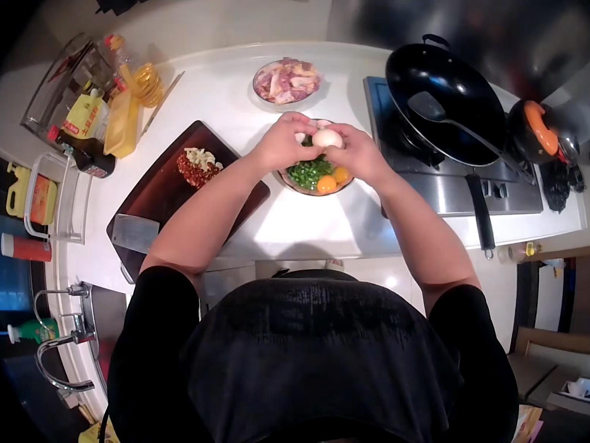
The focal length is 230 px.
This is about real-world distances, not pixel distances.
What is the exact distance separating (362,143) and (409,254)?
17.4cm

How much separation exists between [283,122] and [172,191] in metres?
0.322

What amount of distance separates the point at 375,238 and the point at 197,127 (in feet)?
1.648

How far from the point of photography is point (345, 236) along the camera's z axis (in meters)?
0.465

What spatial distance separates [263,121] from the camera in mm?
501

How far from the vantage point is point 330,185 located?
1.459ft

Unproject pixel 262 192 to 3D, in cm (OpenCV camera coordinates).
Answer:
(-6.8, -5.9, 46.2)

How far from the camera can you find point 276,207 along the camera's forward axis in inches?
18.99

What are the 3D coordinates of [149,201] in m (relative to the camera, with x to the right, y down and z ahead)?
(-0.351, -0.045, 0.460)

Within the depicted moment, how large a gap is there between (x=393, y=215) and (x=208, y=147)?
1.364 ft

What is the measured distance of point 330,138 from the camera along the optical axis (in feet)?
1.122

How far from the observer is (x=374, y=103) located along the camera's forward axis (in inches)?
20.18

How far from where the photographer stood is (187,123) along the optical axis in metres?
0.501

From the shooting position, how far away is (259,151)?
311 mm

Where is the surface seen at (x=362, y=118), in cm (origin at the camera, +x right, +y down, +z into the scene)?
(16.7, -26.3, 51.6)

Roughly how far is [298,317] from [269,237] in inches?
10.23

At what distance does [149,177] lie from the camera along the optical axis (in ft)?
1.555

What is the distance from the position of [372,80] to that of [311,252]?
49.3 centimetres
